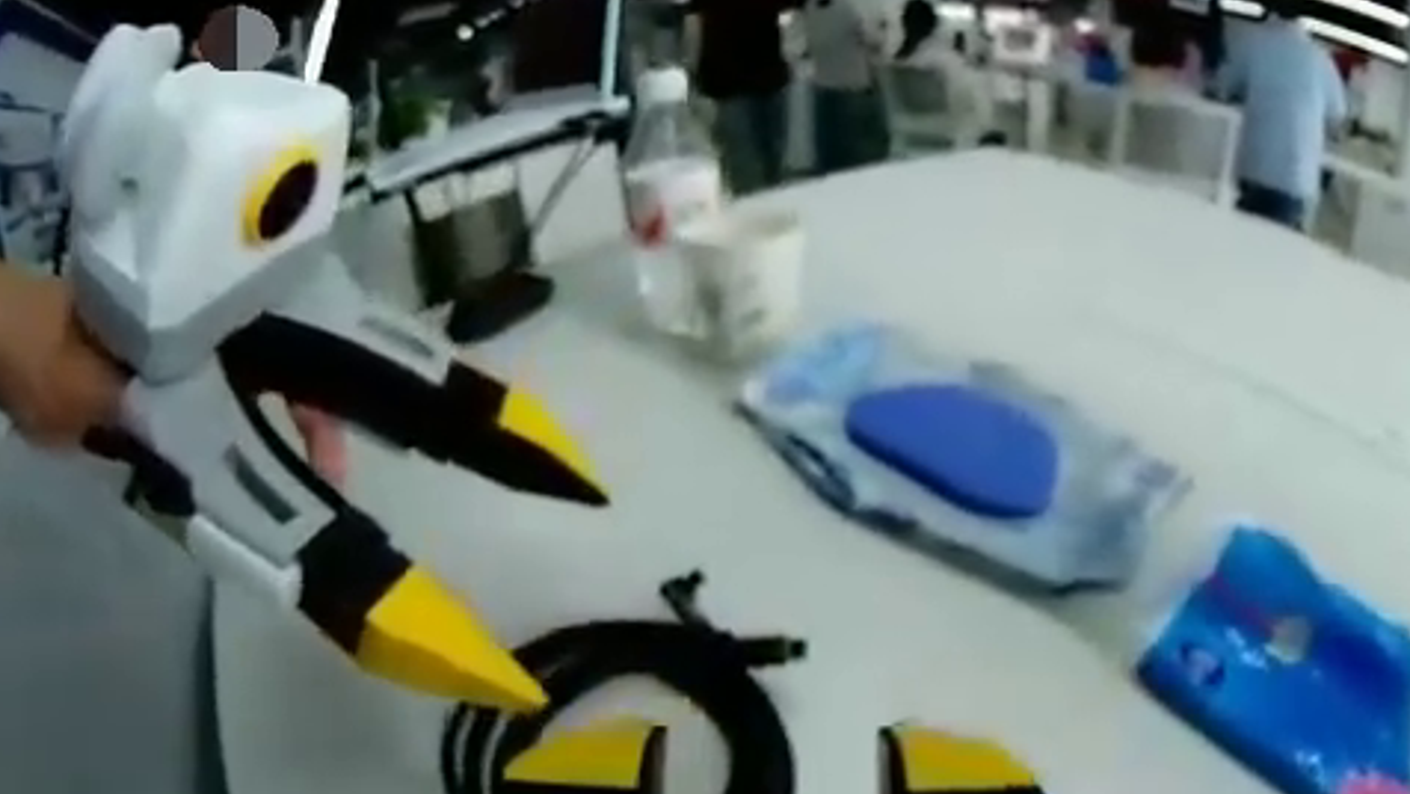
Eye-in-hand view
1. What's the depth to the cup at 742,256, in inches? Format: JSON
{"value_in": 12.8}
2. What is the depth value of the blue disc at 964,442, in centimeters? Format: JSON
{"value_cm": 27.7}
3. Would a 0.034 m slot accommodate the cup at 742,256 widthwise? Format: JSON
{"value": false}
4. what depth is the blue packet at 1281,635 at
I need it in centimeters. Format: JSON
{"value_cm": 16.1}
